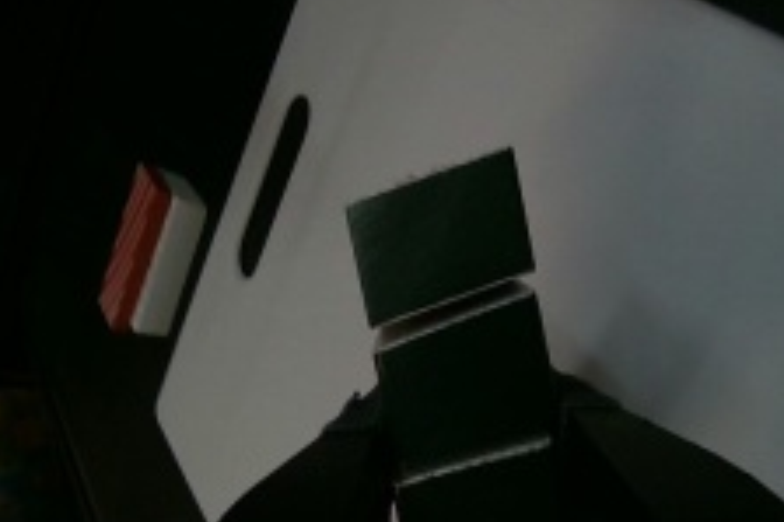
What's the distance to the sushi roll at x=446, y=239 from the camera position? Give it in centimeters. 11.2
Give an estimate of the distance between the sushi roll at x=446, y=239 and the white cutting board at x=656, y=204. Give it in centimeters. 10.1
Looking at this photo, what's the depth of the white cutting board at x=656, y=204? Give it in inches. 7.2
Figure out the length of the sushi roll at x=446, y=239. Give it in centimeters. 3.4
